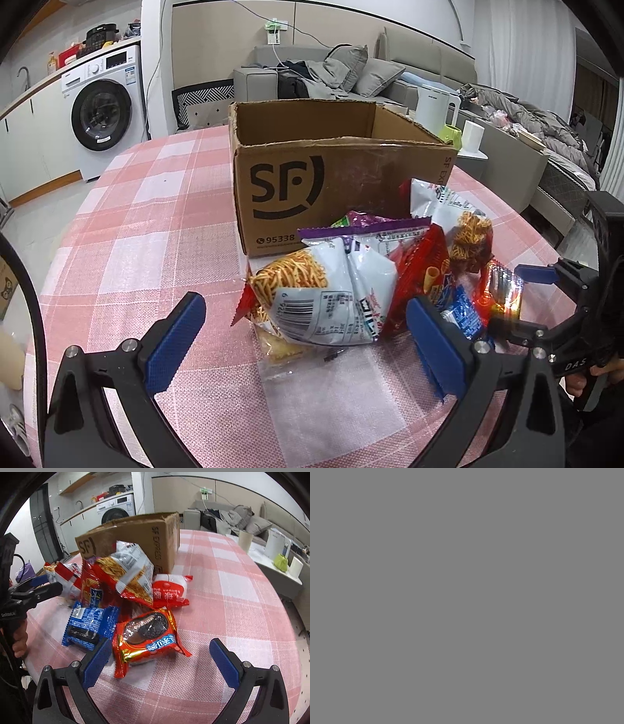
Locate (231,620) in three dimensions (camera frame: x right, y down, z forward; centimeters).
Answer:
(9.9, 1.9, 14.4)

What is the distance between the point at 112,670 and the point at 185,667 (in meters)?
0.08

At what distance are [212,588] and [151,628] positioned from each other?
0.13 metres

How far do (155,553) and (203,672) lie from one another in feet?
0.57

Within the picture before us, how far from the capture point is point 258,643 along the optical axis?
114mm

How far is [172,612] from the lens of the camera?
16.1 centimetres

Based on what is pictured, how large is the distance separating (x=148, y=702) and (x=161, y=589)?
5.35 inches

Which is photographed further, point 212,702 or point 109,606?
point 109,606

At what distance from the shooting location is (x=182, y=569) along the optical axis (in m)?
0.23

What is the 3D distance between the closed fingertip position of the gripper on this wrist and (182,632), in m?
0.03

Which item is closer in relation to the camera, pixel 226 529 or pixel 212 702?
pixel 212 702

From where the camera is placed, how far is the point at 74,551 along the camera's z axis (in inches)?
78.20

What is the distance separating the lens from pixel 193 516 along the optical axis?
102.7cm

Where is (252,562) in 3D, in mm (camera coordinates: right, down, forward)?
(281, -135, 266)

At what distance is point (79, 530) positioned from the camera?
5.235 ft

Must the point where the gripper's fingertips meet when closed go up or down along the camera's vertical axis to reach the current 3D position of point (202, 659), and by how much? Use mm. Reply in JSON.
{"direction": "down", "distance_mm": 20}

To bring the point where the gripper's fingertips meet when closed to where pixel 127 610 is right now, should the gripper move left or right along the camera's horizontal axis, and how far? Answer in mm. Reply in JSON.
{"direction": "left", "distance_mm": 44}

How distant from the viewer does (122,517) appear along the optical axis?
4.449ft

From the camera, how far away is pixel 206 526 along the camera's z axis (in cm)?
108.0

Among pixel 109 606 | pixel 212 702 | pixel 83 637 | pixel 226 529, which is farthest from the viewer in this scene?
pixel 226 529

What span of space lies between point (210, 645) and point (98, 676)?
0.352 ft

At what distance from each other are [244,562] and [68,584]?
0.41m

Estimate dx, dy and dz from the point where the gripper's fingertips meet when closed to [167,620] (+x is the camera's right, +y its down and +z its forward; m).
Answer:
(0.006, -0.023, -0.012)

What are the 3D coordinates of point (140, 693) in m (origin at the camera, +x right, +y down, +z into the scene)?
(-0.019, 0.086, 0.093)

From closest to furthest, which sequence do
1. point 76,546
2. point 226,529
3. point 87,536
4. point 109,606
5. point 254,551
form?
point 109,606 < point 87,536 < point 254,551 < point 226,529 < point 76,546

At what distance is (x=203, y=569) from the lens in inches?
9.18

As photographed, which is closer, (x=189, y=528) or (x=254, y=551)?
(x=254, y=551)
